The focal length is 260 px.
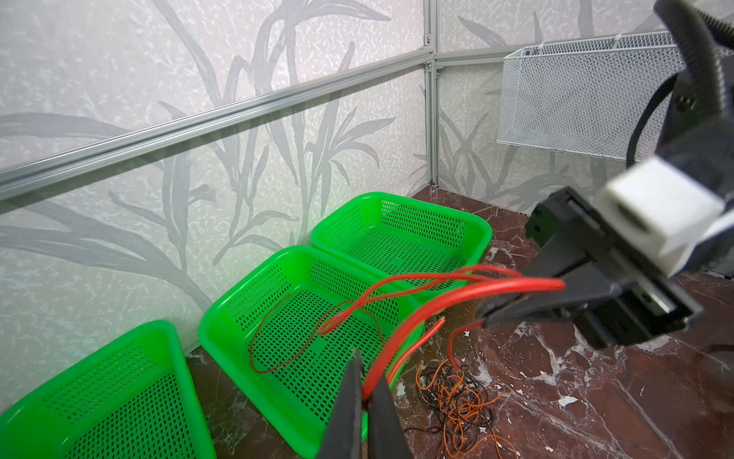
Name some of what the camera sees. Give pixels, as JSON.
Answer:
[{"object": "strung cable", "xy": [476, 292]}, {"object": "loose cable", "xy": [252, 349]}]

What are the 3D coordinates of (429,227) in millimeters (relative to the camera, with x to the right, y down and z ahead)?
(165, -3, 667)

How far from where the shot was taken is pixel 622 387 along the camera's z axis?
38.0 cm

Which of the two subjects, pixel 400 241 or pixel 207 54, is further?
pixel 400 241

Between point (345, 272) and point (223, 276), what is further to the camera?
point (223, 276)

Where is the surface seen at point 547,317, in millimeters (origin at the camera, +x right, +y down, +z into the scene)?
(140, 64, 198)

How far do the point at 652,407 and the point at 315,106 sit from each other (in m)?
0.761

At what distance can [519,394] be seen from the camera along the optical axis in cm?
39.4

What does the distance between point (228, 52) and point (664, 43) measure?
2.486 feet

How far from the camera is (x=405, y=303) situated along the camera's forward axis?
45.1 centimetres

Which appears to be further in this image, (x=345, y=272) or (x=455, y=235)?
(x=455, y=235)

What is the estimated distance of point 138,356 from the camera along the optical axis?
49.1 cm

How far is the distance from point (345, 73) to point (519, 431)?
68.8 centimetres

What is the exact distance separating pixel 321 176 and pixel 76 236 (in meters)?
0.459

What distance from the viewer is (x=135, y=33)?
0.383 metres

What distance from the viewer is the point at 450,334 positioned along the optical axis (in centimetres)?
47.9

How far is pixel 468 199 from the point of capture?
2.691 ft

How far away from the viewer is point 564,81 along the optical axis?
518 mm
